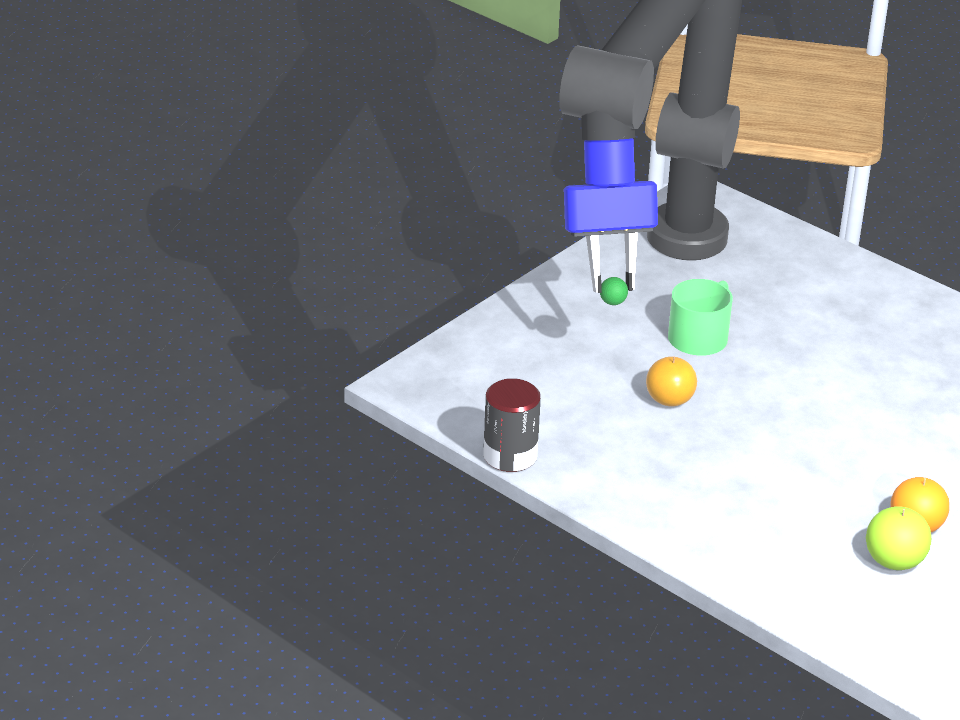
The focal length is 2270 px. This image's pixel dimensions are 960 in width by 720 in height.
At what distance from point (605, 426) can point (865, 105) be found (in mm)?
1394

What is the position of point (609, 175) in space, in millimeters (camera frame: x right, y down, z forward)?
(177, -252, 3112)

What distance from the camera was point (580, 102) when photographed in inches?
121.96

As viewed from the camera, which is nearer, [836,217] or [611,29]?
[836,217]

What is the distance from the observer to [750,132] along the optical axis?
13.865ft

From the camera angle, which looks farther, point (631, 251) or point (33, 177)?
point (33, 177)

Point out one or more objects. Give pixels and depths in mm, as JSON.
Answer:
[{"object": "ball", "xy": [614, 291], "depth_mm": 3153}, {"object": "mug", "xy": [700, 316], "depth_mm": 3281}]

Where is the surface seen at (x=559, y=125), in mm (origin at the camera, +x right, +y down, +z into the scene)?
(179, -529, 5131)

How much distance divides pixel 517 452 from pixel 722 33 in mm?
734

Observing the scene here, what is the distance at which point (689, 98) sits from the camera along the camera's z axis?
3.401 metres

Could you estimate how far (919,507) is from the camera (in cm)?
296.7

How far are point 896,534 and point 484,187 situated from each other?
7.069 ft

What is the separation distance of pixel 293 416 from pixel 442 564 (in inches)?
19.48

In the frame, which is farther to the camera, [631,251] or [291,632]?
[291,632]

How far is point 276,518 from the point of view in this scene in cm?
400.5

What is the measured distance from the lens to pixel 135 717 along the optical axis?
11.825ft

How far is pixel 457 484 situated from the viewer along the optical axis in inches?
161.24

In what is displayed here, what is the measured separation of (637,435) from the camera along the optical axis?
316.5 centimetres
